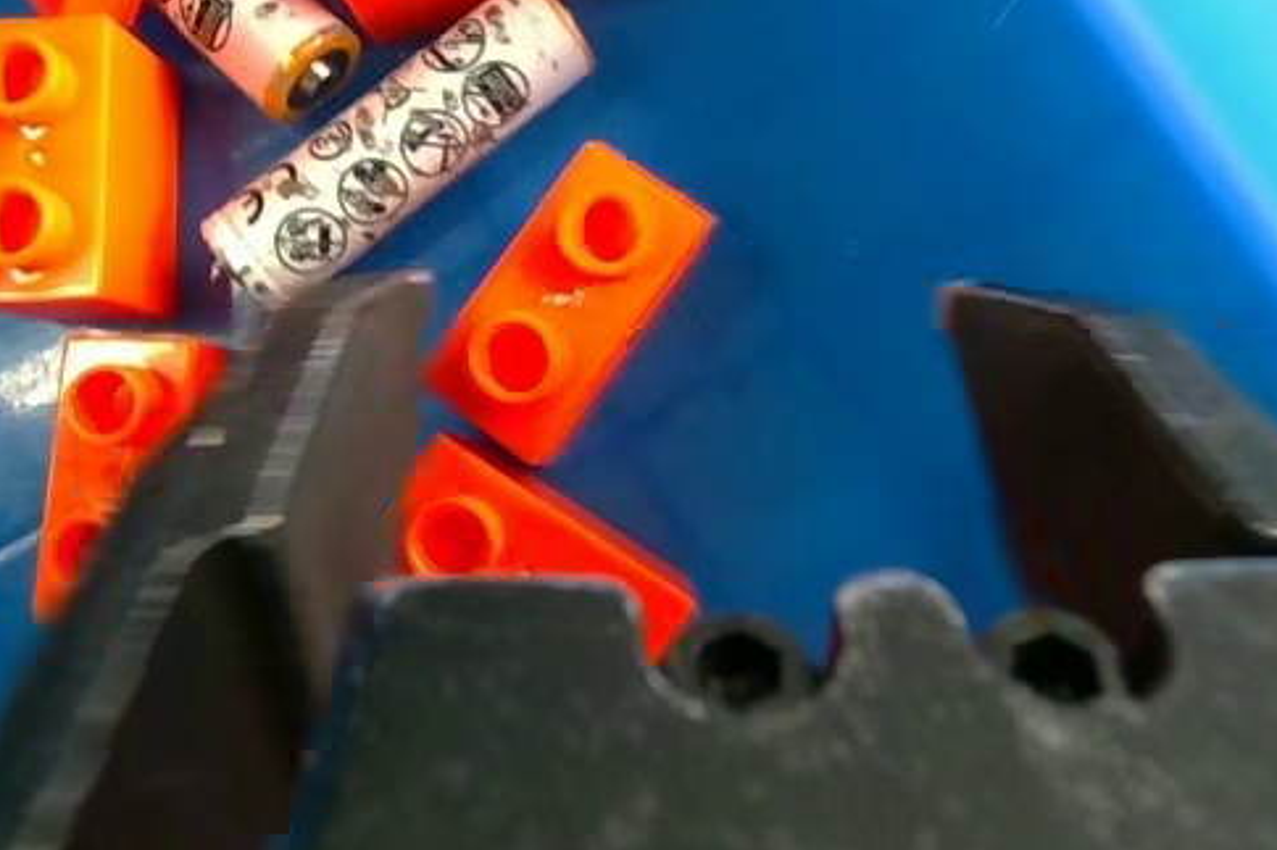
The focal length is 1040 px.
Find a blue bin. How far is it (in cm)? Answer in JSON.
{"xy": [1080, 9], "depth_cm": 12.7}
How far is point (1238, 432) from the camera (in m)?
0.068
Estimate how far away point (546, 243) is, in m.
0.114
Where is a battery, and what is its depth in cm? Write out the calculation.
Location: (512, 56)
Edge pixels: (233, 277), (567, 12)
Size in pixels = √((567 - 233)² + (277 - 12)²) = 426 px
Real size ≈ 4.9 cm
Depth = focal length × real size / size in pixels = 1040 × 4.9 / 426 = 12.0 cm
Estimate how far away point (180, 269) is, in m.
0.129
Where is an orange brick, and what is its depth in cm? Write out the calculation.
Location: (525, 364)
Edge pixels: (479, 426), (655, 177)
Size in pixels = √((655 - 479)² + (426 - 177)²) = 305 px
Real size ≈ 3.3 cm
Depth = focal length × real size / size in pixels = 1040 × 3.3 / 305 = 11.3 cm
